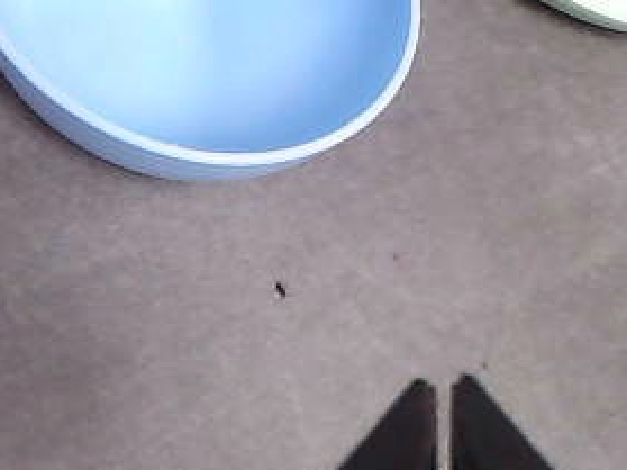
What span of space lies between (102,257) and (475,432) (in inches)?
9.07

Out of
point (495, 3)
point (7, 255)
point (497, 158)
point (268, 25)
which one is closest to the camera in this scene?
point (7, 255)

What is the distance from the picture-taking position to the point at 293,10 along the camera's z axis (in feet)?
1.180

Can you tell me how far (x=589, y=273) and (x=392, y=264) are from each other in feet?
0.265

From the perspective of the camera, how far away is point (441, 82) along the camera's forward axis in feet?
1.275

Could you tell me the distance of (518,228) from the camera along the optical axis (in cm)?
37.4

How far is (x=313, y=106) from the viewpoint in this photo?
33.5 cm

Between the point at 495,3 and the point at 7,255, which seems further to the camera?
the point at 495,3

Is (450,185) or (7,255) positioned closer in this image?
(7,255)

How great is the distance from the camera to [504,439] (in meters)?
0.104

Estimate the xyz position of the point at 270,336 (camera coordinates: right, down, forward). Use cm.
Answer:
(-1.3, 3.2, 32.8)

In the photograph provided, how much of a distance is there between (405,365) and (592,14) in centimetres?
17.0

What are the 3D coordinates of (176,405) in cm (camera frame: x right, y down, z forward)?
(-3.9, 5.0, 31.1)

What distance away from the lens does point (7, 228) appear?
0.315 meters

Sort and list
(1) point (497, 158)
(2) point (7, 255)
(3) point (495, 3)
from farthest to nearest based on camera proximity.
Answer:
(3) point (495, 3) > (1) point (497, 158) > (2) point (7, 255)

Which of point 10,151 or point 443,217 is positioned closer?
point 10,151

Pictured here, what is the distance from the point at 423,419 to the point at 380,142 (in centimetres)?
26.5

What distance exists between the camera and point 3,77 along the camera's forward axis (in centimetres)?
33.3

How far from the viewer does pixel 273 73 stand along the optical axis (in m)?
0.351

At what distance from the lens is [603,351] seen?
1.200 feet

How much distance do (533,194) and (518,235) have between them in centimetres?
2.0

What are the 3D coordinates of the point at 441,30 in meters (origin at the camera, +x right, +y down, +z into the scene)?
(0.050, -0.081, 0.398)

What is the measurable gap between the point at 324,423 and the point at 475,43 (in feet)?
0.548
